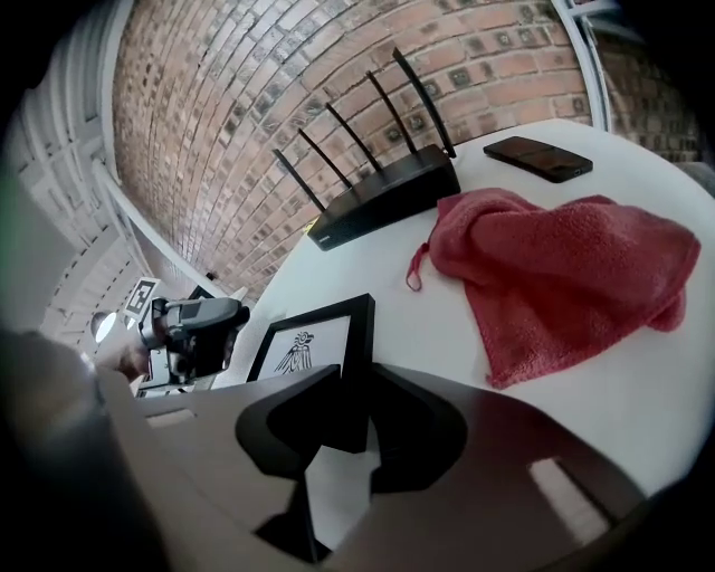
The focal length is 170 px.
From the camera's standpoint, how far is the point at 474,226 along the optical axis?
96mm

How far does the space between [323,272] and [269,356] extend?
14.2 centimetres

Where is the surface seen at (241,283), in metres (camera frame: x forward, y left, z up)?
(1.236, 0.936, -0.015)

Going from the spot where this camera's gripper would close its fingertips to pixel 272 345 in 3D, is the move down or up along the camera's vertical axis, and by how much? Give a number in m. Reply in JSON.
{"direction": "down", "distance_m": 0.027}

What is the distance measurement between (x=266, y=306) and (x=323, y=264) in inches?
6.13

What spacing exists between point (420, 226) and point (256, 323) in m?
0.326

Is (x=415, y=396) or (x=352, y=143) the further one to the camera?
(x=352, y=143)

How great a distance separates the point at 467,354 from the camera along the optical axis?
82 mm

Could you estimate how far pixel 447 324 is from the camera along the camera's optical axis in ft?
0.330

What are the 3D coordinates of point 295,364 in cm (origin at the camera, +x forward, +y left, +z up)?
(14.6, 5.7, -8.0)

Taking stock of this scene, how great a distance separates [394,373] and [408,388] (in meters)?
0.017

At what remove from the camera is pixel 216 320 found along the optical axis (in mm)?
173

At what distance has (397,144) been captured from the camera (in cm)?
35.7

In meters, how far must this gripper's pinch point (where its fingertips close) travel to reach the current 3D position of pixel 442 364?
0.062

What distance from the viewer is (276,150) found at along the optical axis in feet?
0.933

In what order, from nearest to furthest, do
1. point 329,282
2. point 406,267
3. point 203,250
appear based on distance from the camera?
point 406,267, point 329,282, point 203,250

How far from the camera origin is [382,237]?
0.222 meters

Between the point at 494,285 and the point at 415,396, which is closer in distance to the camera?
the point at 415,396

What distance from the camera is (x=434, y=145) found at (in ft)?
0.769

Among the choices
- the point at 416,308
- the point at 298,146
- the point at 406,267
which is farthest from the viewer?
the point at 298,146

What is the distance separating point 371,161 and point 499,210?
0.326 metres

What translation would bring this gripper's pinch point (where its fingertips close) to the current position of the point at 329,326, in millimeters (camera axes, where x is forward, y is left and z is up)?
(48, 18, 10)

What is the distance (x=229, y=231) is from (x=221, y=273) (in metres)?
0.659

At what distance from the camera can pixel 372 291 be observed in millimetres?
165

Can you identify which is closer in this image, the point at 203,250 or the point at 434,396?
the point at 434,396

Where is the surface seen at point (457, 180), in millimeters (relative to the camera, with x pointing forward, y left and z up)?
(167, -122, 122)

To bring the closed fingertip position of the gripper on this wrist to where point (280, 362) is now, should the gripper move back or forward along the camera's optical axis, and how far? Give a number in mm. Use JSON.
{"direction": "forward", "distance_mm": 50}
